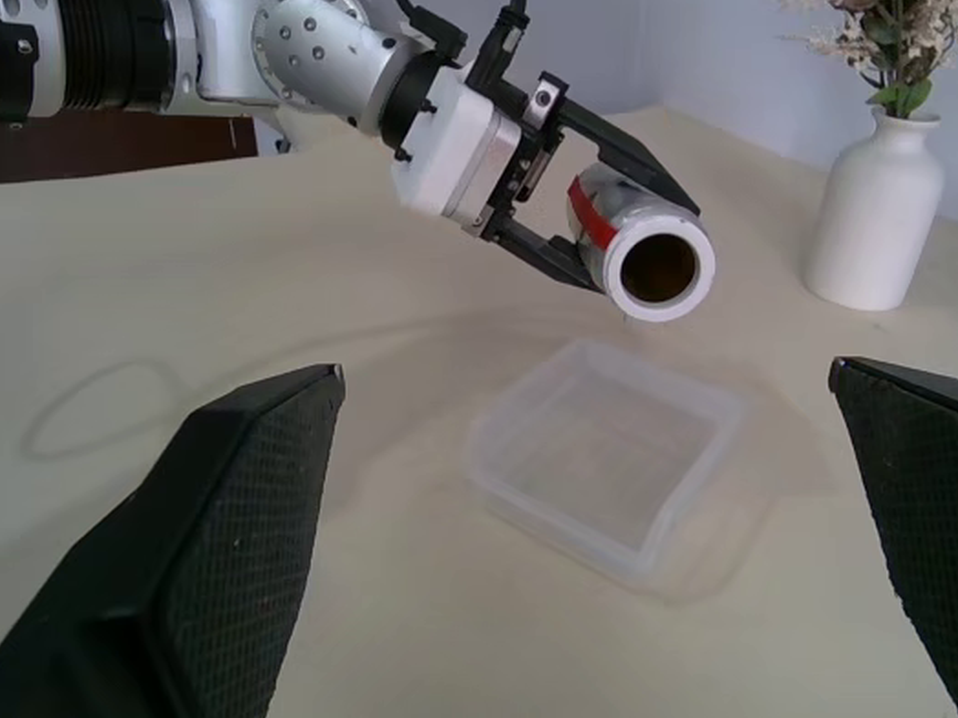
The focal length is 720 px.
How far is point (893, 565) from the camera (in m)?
0.087
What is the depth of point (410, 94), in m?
0.315
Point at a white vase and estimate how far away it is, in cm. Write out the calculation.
Location: (885, 185)
Endpoints: (852, 308), (903, 121)
Size in the image = √((903 - 852)² + (308 - 121)²) = 194 px
Physical size ≈ 14.0 cm
Distance from the camera = focal length × physical size / size in the image = 720 × 14.0 / 194 = 52.0 cm
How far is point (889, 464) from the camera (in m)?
0.088
